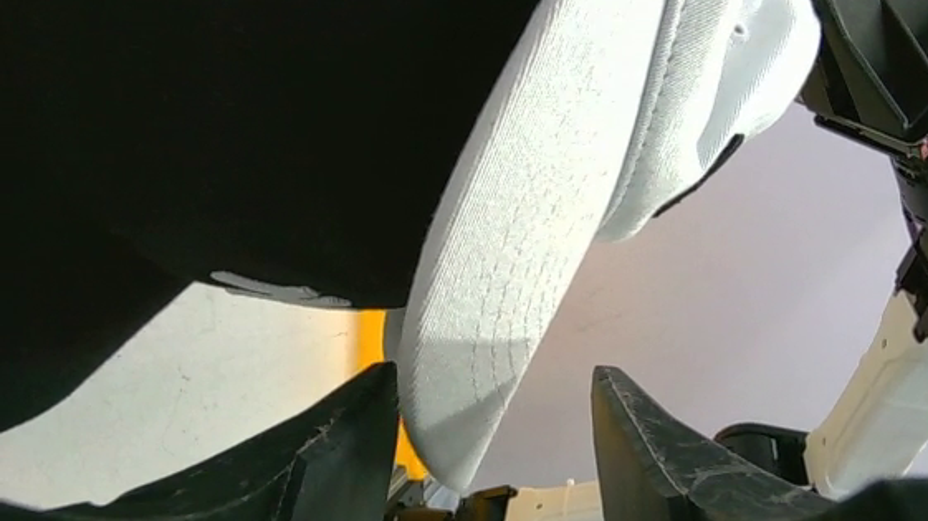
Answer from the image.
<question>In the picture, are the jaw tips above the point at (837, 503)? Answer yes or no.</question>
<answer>yes</answer>
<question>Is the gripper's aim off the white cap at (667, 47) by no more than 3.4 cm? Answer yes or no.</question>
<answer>no</answer>
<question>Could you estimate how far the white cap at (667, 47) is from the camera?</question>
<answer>11.0 cm</answer>
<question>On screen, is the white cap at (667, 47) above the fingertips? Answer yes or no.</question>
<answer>yes</answer>
